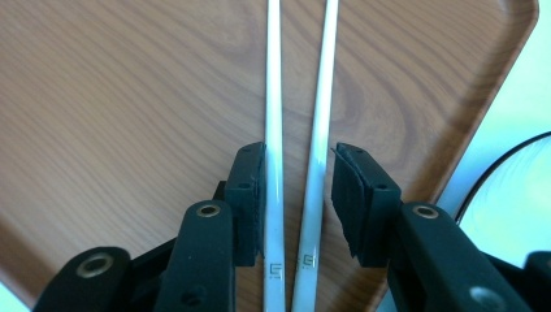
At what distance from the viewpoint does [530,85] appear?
155 mm

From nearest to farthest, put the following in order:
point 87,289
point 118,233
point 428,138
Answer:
1. point 87,289
2. point 118,233
3. point 428,138

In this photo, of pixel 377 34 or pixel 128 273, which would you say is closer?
pixel 128 273

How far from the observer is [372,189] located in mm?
71

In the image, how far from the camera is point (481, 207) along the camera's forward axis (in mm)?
111

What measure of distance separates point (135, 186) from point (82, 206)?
0.063 feet

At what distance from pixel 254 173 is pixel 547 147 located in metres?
0.117

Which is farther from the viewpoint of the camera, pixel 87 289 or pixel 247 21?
pixel 247 21

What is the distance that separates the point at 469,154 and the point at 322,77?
0.081 metres

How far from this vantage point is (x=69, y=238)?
9.9 cm

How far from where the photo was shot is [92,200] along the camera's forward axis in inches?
4.07

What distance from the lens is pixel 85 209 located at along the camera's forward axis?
0.335 feet

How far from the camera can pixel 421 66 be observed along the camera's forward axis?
0.469ft

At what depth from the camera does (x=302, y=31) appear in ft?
0.454

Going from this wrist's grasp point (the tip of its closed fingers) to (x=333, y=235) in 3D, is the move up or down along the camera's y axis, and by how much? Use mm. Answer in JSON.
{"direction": "down", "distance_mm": 25}

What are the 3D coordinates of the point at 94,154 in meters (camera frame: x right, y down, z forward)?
(-0.070, -0.001, 0.108)

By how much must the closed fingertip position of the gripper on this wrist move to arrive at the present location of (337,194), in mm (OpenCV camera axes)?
(12, 6, -19)

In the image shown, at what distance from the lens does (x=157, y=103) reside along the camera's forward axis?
11.8 cm

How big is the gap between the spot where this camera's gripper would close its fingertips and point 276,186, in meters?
0.010

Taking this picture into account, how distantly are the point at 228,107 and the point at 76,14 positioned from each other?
0.079 meters

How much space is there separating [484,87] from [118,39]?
176 mm

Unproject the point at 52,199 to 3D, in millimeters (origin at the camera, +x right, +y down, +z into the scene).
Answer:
(-81, 16, 102)

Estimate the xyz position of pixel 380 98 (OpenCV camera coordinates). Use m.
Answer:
(0.050, -0.027, 0.134)

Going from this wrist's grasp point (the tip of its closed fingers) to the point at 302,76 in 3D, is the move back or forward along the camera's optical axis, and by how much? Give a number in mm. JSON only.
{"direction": "forward", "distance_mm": 19}

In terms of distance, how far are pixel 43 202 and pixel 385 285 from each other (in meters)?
0.127

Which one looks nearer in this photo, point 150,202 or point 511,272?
point 511,272

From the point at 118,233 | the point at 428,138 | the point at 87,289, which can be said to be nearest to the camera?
the point at 87,289
